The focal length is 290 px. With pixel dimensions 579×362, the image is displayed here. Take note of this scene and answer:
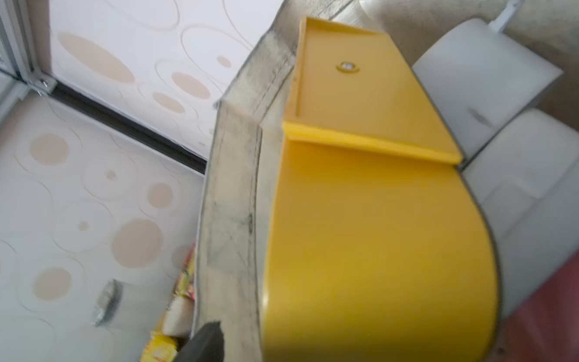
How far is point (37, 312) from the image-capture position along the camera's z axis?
617 millimetres

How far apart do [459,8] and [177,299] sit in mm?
618

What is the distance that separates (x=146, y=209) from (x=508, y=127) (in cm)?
76.7

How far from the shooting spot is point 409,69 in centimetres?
9.9

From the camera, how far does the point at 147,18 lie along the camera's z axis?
329mm

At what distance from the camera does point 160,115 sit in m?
0.61

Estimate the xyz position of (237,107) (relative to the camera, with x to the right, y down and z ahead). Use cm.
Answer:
(-3.1, -4.2, 18.1)

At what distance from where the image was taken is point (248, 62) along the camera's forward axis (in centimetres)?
17.9

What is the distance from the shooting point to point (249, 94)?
0.18m

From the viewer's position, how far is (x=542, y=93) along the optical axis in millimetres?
84

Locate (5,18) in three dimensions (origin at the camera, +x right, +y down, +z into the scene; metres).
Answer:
(-0.321, -0.173, 0.356)

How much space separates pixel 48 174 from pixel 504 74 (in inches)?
30.01

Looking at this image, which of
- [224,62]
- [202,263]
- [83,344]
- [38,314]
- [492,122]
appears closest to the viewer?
[492,122]

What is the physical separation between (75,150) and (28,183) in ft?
0.31

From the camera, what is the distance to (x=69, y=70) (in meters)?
0.55

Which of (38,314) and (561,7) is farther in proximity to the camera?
(38,314)

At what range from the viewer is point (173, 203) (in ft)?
2.52

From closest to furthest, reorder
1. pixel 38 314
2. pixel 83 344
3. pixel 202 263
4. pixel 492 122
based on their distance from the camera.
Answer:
pixel 492 122, pixel 202 263, pixel 38 314, pixel 83 344

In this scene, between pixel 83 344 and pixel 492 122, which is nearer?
pixel 492 122

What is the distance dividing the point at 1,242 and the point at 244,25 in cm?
61.5

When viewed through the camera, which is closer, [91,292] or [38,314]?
[38,314]

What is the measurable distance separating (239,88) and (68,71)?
535mm

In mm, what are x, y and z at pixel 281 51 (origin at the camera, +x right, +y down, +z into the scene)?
(-4, -75, 179)
